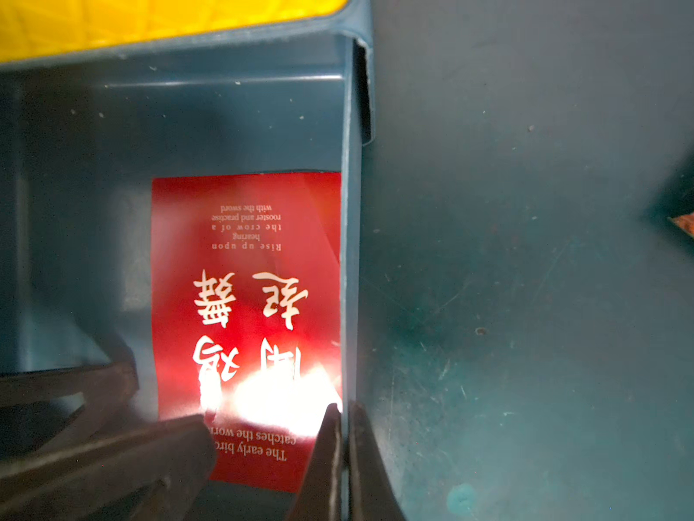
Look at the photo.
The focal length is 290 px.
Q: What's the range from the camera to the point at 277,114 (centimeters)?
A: 14.0 cm
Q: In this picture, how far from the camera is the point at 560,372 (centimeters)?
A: 13.6 cm
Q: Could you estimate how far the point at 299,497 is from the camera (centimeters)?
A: 6.4 cm
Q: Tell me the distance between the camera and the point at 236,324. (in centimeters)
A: 14.0 cm
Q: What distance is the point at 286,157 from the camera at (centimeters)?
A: 14.0 cm
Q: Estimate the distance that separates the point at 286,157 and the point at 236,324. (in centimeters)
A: 8.0 cm
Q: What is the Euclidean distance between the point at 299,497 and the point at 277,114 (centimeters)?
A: 13.9 cm
